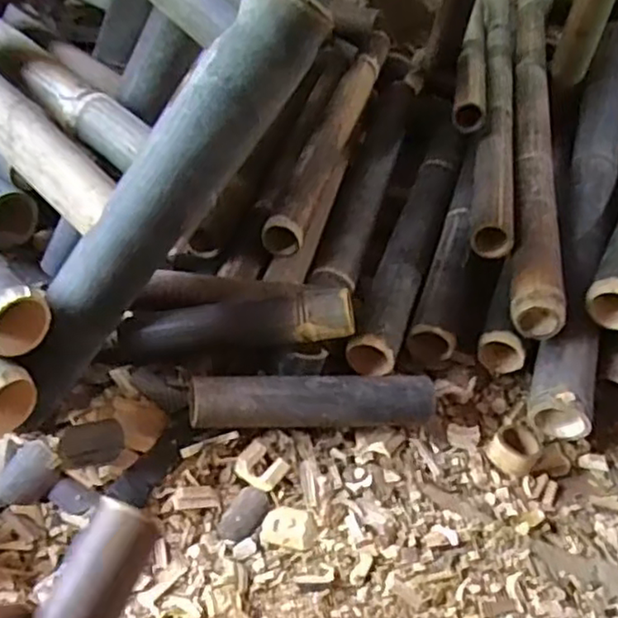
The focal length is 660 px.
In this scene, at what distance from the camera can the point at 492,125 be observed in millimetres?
1034

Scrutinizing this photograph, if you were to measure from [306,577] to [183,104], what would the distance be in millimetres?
451

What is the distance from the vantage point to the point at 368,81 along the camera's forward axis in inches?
44.39

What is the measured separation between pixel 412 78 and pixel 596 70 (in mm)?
335

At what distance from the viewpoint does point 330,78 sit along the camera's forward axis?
115.7 cm

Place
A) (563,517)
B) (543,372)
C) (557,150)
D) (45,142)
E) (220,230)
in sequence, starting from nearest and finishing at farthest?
(45,142), (563,517), (543,372), (220,230), (557,150)

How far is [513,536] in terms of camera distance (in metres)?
0.68

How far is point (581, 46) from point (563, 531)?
2.807 ft

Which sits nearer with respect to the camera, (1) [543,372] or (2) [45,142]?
(2) [45,142]

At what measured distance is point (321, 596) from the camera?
0.62 m

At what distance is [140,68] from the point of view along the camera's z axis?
2.396 ft

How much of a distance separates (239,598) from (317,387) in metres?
0.22

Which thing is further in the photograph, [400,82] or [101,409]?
[400,82]

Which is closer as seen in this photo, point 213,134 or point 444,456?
point 213,134

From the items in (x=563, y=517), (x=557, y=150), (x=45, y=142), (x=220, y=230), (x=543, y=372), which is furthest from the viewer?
(x=557, y=150)

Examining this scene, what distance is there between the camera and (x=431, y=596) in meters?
0.64

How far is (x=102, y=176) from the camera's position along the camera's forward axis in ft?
2.07

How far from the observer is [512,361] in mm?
831

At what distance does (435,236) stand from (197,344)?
0.39 meters

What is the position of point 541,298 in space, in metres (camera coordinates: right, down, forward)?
(0.267, -0.012, 0.754)

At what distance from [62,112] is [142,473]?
15.22 inches

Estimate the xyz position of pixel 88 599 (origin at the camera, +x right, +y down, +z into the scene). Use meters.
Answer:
(-0.155, 0.204, 0.461)

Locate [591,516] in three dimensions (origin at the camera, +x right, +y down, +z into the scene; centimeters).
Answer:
(31.2, 22.9, 72.5)
